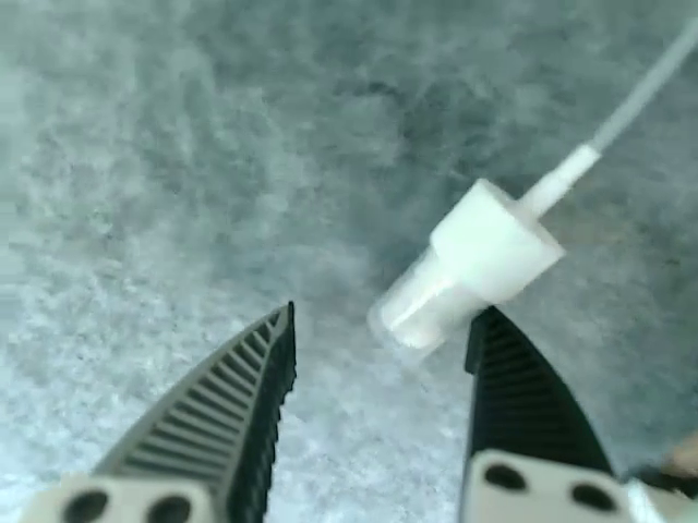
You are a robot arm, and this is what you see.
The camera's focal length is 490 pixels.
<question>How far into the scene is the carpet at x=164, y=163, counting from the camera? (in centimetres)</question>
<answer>From the lens, the carpet at x=164, y=163 is about 12.6 centimetres away.</answer>
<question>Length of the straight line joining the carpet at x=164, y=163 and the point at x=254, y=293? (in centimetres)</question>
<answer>From the carpet at x=164, y=163 to the point at x=254, y=293 it is 4.2 centimetres.</answer>
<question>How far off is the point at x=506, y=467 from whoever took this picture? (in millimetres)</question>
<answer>Seen from the camera, the point at x=506, y=467 lies at a depth of 76 millimetres.</answer>
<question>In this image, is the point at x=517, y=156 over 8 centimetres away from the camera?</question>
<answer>Yes</answer>
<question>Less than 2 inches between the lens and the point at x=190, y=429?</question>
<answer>No</answer>
